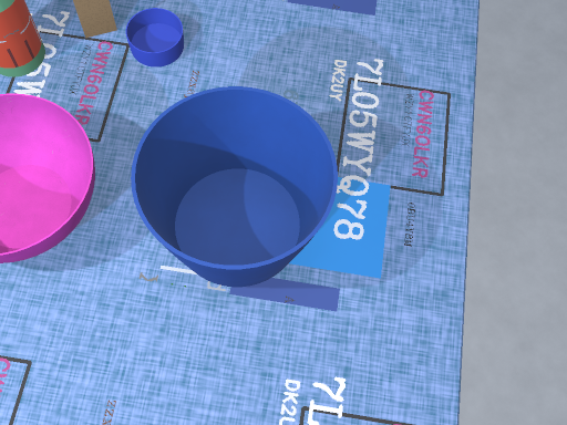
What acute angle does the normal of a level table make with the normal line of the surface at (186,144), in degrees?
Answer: 78
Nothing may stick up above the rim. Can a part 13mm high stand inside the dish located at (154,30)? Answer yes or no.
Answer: yes
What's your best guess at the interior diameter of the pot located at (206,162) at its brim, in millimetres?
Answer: 156
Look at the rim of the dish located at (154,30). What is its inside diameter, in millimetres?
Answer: 55
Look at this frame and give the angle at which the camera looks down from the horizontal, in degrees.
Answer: 65
